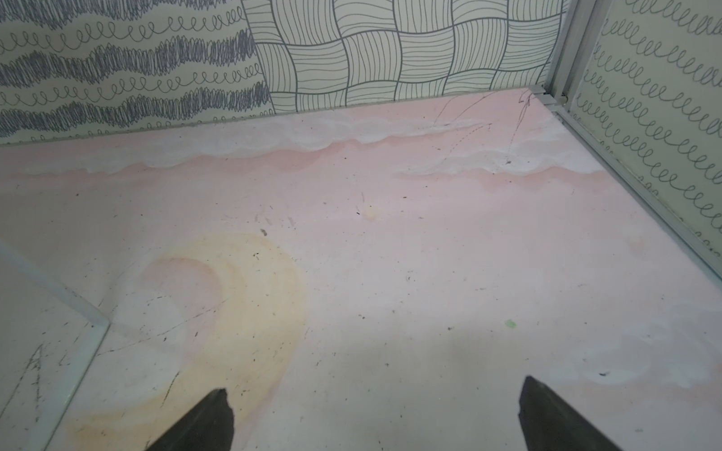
the spot at (391,350) depth from viewpoint - 181 mm
measured depth of the spot at (423,229) - 243 mm
the spot at (414,83) vs the spot at (467,252) farther - the spot at (414,83)
distance camera to the spot at (67,348) - 203 mm
measured depth of the spot at (304,28) - 360 mm
the spot at (126,430) camera distance - 167 mm
